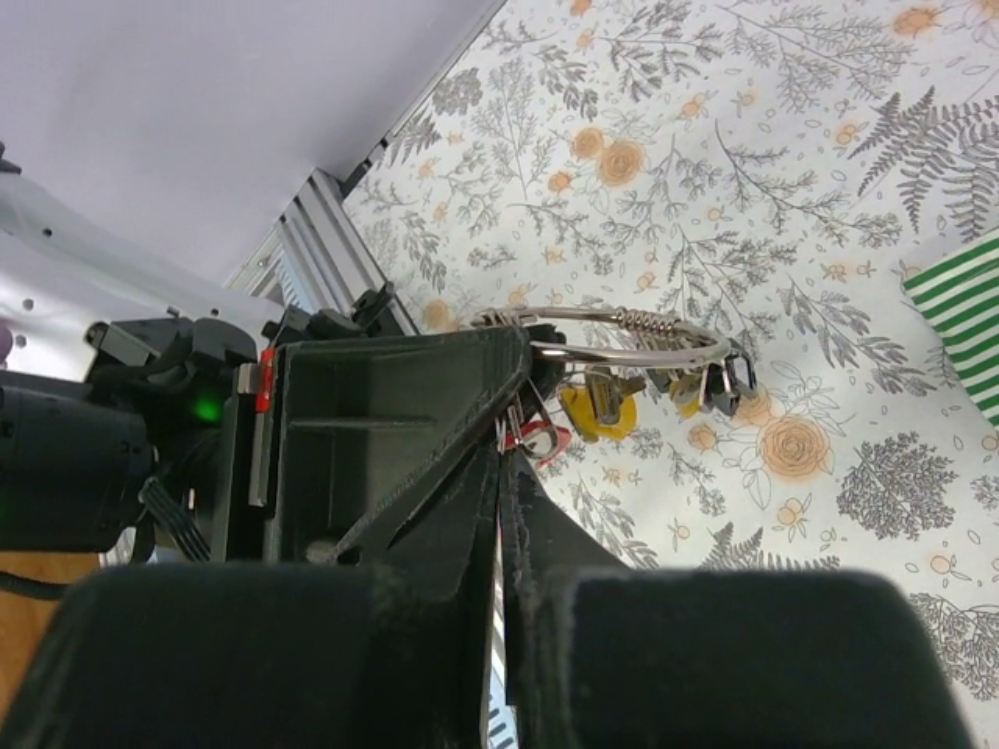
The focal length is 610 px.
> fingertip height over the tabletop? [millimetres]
298mm
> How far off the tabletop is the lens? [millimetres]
423mm
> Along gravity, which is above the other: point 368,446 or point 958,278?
point 368,446
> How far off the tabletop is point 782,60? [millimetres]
0mm
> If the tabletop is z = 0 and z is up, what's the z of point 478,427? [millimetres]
295mm
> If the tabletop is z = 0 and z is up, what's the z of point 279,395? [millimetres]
308mm
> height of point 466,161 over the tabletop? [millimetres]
0mm
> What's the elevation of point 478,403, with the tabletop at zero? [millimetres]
296mm
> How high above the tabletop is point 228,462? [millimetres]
311mm
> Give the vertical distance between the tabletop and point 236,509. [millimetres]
309mm
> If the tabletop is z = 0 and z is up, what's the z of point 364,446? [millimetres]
292mm
